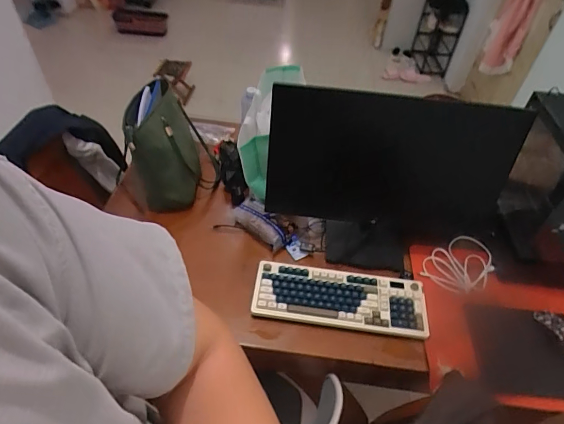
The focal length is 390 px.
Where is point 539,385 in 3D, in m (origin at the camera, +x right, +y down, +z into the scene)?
(0.593, 0.400, 0.891)

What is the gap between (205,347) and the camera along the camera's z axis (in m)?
0.340

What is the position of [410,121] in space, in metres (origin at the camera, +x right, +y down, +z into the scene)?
(0.308, -0.216, 0.925)

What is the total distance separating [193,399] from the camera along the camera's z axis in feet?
1.078

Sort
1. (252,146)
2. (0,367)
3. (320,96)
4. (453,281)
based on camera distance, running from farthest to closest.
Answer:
(453,281)
(252,146)
(320,96)
(0,367)

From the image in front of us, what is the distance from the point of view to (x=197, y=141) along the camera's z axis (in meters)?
1.292

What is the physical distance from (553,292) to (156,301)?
112.2 centimetres

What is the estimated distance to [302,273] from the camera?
97.2 cm

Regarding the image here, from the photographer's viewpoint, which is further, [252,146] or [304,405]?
[304,405]

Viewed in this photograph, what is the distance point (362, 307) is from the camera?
92.4 cm

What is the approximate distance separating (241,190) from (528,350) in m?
0.854

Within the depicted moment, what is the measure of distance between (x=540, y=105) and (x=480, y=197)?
266mm

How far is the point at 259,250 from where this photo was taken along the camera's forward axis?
1055 mm

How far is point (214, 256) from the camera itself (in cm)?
105.9

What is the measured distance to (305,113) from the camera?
0.876 metres

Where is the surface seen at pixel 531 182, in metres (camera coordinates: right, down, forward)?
(0.703, -0.084, 1.089)

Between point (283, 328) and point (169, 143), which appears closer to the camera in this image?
point (283, 328)

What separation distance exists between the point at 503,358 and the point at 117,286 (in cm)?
98.3

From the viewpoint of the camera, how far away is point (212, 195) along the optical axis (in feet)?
3.774

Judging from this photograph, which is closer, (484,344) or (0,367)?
(0,367)

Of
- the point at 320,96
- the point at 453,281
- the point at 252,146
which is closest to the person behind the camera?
the point at 320,96

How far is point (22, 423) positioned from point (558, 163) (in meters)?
1.221

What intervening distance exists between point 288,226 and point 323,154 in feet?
0.727
